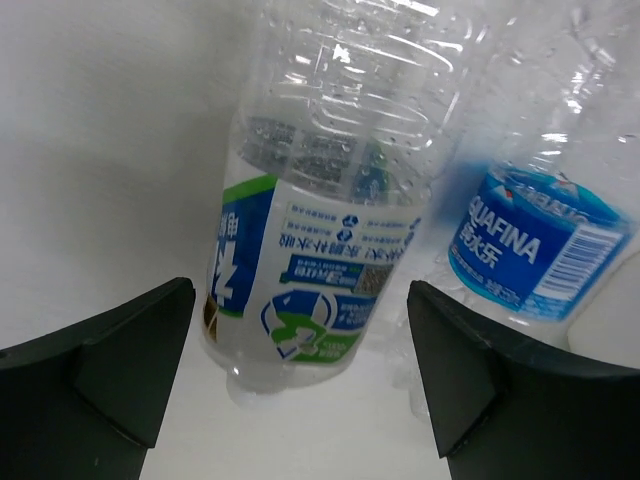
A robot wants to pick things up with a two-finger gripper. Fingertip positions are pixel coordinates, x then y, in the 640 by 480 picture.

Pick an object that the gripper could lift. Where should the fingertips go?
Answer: [[461, 286], [577, 161]]

